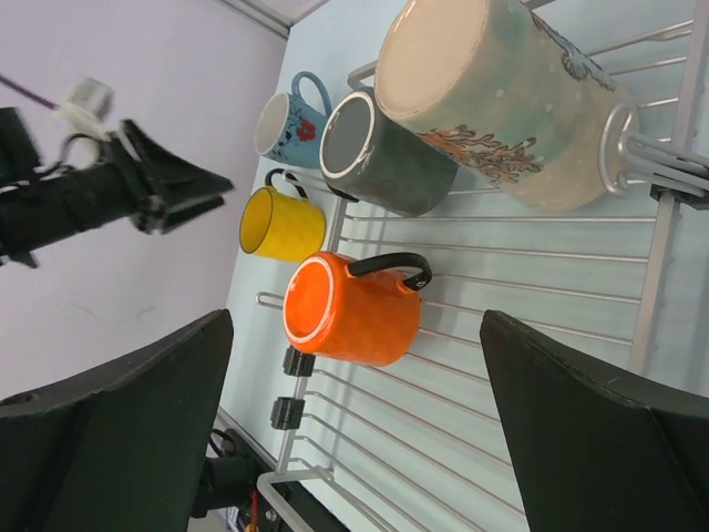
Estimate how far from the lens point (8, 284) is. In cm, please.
65.6 centimeters
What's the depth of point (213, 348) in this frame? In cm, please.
13.2 centimeters
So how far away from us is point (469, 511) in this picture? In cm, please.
33.7 centimeters
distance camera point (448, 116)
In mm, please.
200 millimeters
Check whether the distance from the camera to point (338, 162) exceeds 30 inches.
No
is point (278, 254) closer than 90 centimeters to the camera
Yes
